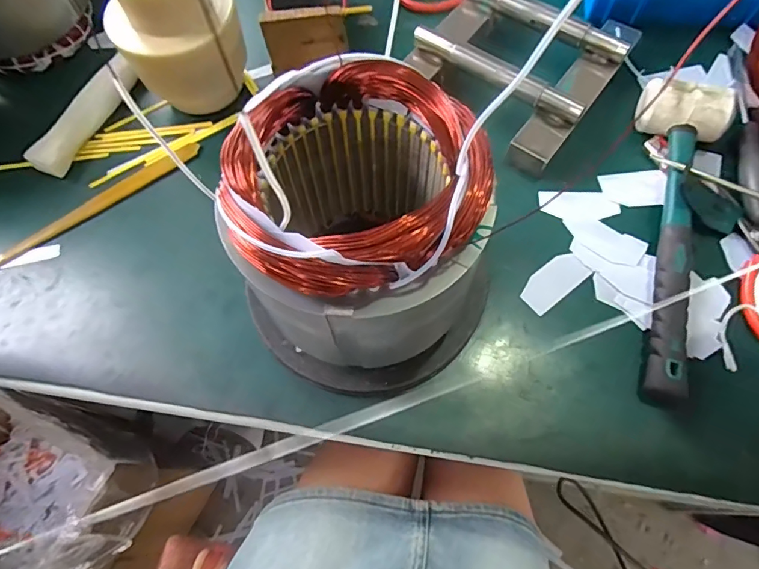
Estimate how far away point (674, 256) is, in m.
0.357
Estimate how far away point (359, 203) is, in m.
0.234
